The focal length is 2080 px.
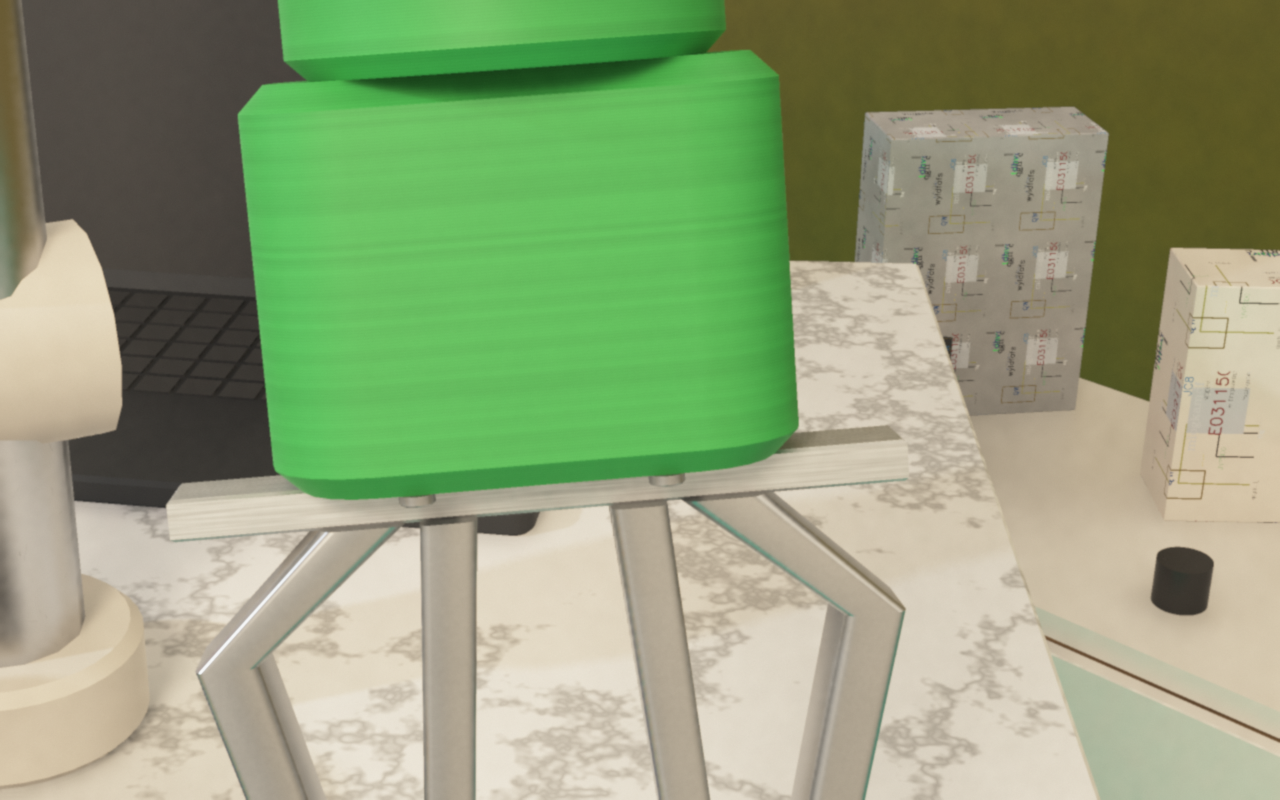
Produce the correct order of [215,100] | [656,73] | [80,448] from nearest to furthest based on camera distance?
[656,73] < [80,448] < [215,100]

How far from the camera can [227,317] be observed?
38.60 inches

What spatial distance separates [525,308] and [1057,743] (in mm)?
462

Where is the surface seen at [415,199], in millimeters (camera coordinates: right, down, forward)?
(-29, -26, 270)

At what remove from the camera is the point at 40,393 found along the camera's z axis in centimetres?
61.5

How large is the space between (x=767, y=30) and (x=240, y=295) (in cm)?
221.7

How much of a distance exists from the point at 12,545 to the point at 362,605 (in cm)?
15.8

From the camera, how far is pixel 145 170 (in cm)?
100.6

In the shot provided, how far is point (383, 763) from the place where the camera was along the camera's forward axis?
2.198 feet

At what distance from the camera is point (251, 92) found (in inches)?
39.21

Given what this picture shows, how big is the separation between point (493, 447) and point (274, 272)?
0.122 feet

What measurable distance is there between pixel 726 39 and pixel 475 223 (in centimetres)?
297.6

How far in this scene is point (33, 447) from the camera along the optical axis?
631mm

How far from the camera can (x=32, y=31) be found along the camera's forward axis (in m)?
1.004

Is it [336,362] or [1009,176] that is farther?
[1009,176]

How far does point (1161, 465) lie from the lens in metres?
1.362

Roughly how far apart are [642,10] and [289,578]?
0.093 metres

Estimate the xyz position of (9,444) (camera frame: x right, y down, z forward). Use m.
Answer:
(-0.189, 0.013, 0.625)

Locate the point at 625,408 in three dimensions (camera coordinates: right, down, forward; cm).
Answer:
(-0.2, 0.1, 27.6)

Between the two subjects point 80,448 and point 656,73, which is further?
point 80,448

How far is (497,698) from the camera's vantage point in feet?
2.320

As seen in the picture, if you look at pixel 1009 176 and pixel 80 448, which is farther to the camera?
pixel 1009 176

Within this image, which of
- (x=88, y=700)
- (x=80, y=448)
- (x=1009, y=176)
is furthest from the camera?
(x=1009, y=176)
